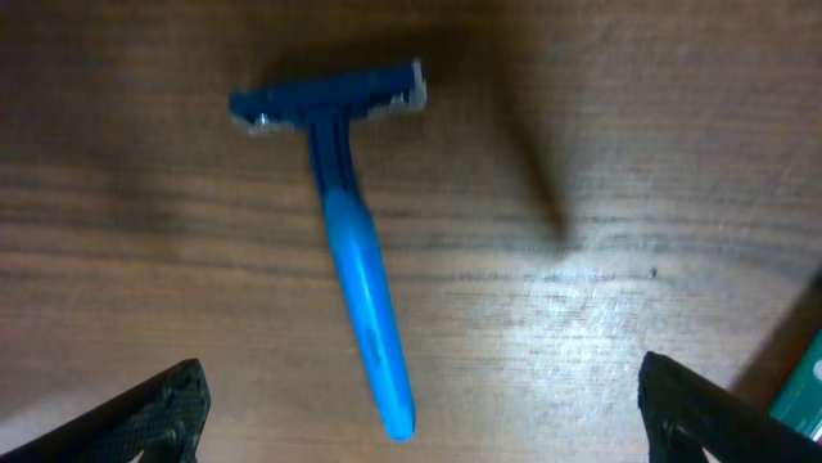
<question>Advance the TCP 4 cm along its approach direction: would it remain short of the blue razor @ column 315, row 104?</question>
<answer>no</answer>
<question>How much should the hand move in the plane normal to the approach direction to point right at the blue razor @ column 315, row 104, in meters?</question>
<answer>The gripper should go 0.020 m left and 0.058 m up.</answer>
